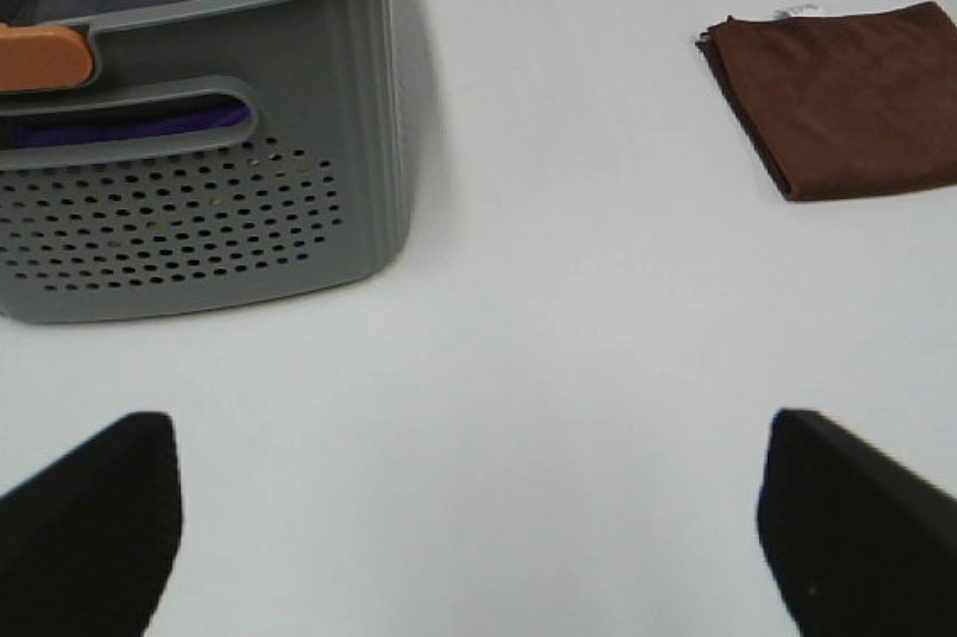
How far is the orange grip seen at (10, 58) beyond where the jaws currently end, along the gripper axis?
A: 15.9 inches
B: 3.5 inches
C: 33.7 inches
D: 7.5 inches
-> D
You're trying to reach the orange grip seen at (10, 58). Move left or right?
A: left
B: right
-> A
